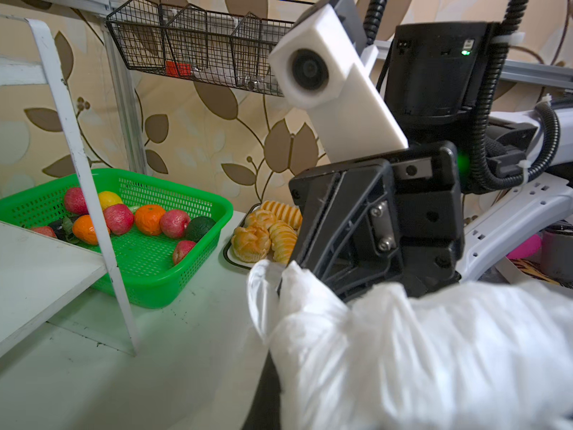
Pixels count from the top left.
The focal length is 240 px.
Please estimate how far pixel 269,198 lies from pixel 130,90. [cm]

~46.7 cm

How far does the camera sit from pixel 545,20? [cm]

~42.9 cm

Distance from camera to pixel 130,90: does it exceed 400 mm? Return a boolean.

true

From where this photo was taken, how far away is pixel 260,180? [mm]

~706 mm

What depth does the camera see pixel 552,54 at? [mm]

~446 mm

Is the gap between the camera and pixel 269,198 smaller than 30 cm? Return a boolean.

false

